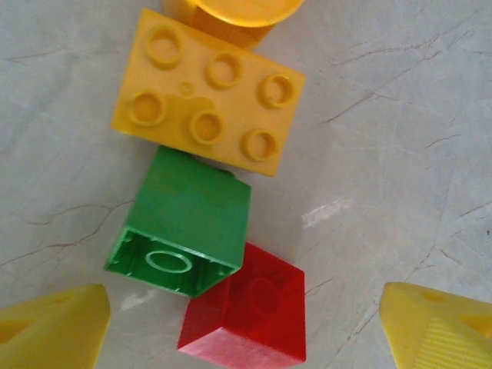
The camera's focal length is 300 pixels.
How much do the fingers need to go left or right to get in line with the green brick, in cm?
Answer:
Around 1.6 cm left.
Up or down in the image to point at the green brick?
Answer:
That's a move up.
